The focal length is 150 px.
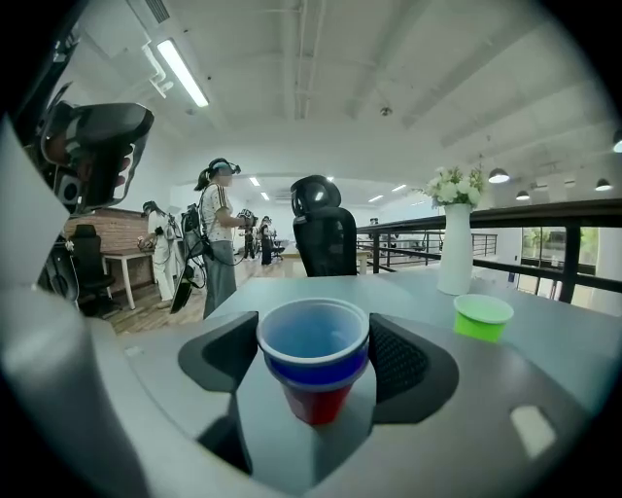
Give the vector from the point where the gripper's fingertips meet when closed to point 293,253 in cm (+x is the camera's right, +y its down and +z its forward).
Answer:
(-15.6, 1.6, 115.2)

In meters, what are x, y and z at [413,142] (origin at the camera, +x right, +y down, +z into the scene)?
(2.512, -2.546, 2.763)

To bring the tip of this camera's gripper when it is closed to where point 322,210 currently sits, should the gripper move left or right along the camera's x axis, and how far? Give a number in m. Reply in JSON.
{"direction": "right", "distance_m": 0.048}

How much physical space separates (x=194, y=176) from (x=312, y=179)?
3.442 m

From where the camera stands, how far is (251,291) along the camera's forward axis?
415 mm

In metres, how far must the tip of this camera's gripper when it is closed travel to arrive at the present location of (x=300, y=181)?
0.610

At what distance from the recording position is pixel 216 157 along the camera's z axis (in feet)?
8.234

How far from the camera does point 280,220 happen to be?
4717 millimetres

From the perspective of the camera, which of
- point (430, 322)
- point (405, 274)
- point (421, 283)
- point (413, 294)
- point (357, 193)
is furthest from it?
point (357, 193)

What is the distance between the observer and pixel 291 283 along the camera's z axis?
19.56 inches

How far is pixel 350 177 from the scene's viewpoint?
2.911 m

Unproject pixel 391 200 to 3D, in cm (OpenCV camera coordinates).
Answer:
(270.2, -152.0, 455.3)

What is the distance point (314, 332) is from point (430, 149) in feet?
15.909

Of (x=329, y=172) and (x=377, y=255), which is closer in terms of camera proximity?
(x=377, y=255)

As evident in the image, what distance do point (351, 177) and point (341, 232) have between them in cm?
286.4

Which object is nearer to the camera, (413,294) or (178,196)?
(413,294)

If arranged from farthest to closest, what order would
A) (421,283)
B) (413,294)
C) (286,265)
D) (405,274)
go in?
(286,265) > (405,274) > (421,283) > (413,294)

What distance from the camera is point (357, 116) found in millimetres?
2505

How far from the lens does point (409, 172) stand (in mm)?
2970

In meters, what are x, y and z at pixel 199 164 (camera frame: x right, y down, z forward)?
(-2.432, -1.748, 2.495)

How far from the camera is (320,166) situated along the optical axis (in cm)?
280.5

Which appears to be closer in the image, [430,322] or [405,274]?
[430,322]

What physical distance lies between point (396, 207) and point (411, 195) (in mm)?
709

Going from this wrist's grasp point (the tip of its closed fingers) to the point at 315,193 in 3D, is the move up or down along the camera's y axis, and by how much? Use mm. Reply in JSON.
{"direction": "up", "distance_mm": 277}

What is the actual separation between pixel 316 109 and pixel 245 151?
1.691 metres

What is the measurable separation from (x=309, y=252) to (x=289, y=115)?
319.7 cm

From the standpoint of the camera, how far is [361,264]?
4.328 feet
